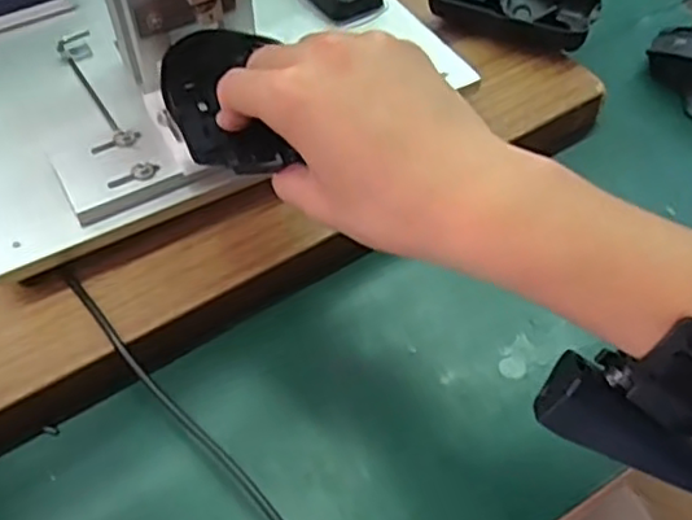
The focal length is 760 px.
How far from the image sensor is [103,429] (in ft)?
1.264

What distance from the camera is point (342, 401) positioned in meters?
0.390

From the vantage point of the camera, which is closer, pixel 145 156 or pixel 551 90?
pixel 145 156

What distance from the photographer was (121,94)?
18.16 inches

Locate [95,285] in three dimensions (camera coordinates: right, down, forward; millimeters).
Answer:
(-136, 14, 405)

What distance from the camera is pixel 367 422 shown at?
1.261 ft

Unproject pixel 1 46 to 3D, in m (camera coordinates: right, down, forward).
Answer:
(-0.230, -0.143, 0.493)

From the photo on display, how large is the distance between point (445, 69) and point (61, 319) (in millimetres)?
273

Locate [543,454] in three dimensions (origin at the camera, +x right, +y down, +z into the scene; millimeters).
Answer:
(97, 96, 381)

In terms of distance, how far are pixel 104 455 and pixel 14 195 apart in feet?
0.490

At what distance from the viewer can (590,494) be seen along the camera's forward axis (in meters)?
0.369

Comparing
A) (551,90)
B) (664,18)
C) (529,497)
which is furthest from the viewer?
(664,18)

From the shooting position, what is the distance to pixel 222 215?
0.436 m

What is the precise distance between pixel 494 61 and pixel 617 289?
28.3 cm

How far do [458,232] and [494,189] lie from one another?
0.069 ft

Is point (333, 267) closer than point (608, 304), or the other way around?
point (608, 304)

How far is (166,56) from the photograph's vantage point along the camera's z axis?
1.363ft

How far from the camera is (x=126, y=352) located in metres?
0.379

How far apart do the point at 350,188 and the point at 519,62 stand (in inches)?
10.24

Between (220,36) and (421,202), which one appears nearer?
(421,202)

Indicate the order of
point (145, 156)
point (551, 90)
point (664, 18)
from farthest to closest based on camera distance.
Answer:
point (664, 18) > point (551, 90) > point (145, 156)

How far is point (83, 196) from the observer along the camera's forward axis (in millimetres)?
397

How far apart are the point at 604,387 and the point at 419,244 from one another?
9.4 centimetres
